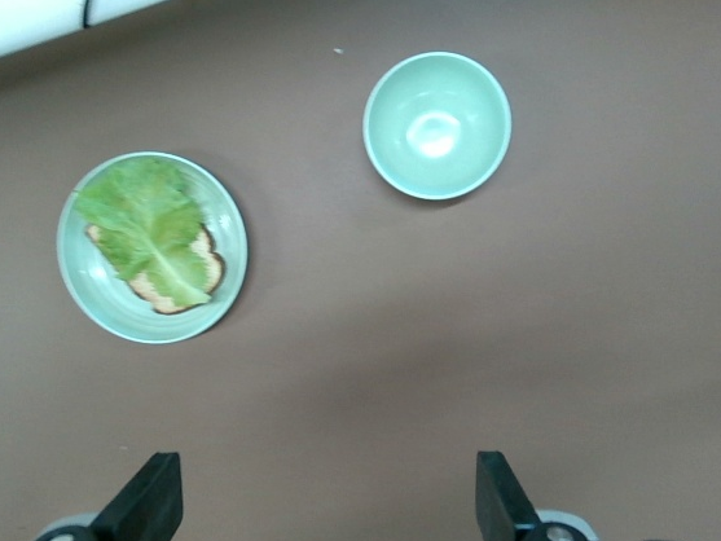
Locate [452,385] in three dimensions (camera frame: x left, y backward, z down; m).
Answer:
(-0.099, -0.539, 0.123)

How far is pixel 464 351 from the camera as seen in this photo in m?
0.535

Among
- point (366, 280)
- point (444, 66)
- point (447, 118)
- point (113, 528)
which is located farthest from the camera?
point (366, 280)

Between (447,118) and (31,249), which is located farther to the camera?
(31,249)

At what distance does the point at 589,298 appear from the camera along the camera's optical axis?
1.718ft

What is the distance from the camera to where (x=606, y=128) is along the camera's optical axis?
51.0 cm

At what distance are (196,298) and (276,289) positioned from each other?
8.8 centimetres

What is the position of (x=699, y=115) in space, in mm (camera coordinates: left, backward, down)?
(-344, -504, -157)

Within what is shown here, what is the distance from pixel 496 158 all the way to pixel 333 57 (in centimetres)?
20.1

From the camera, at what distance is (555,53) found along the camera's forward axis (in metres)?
0.507

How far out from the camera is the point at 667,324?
0.521m

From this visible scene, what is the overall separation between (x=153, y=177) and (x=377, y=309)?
268 millimetres

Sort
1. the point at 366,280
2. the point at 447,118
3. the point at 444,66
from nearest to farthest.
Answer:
the point at 444,66 < the point at 447,118 < the point at 366,280

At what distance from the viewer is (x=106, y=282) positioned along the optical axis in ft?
1.766

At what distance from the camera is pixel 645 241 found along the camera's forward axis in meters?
0.516

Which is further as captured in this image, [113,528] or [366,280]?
[366,280]

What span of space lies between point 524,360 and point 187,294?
355mm

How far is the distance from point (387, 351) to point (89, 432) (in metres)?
0.353

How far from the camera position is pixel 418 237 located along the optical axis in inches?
20.84

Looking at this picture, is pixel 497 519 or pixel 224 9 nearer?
pixel 497 519

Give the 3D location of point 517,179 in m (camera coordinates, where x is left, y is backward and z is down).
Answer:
(-0.162, -0.519, -0.095)

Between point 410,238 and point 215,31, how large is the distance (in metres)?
0.300

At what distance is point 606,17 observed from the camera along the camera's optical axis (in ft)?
1.646
